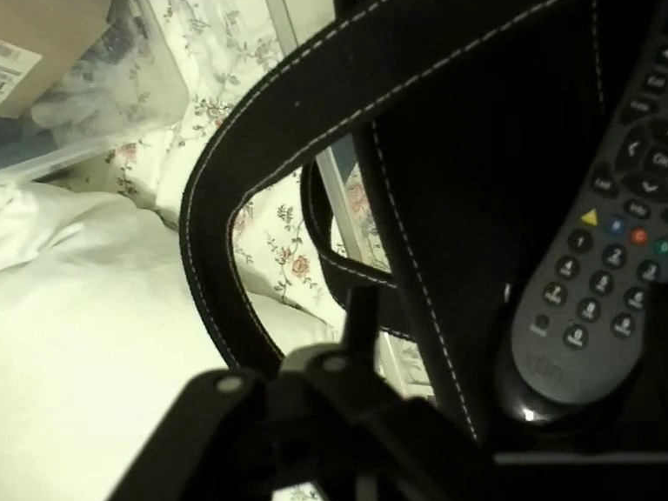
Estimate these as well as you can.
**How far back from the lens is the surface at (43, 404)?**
Along the camera's viewing axis, the surface at (43, 404) is 722 mm out.

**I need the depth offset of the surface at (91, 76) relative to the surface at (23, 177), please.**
The surface at (91, 76) sits deeper in the scene than the surface at (23, 177), by 126 mm.

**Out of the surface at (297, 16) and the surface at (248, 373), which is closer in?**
Measured from the camera, the closer of the surface at (297, 16) and the surface at (248, 373) is the surface at (248, 373).

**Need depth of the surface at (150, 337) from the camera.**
Seen from the camera, the surface at (150, 337) lies at a depth of 677 mm.

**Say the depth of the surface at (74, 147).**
Looking through the camera, the surface at (74, 147) is about 696 mm away.

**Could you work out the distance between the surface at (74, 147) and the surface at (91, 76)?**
Taking depth into account, the surface at (74, 147) and the surface at (91, 76) are 119 mm apart.

